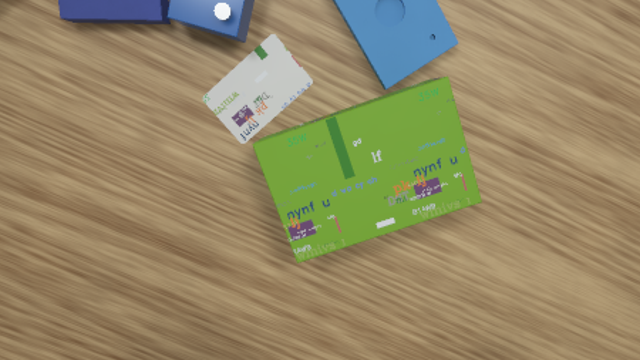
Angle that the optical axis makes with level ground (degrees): 81
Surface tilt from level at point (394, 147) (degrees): 0
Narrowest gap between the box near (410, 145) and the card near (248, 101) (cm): 0.6
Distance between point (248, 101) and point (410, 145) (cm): 15.5
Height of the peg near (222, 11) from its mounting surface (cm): 1.0
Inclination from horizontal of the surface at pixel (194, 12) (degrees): 0
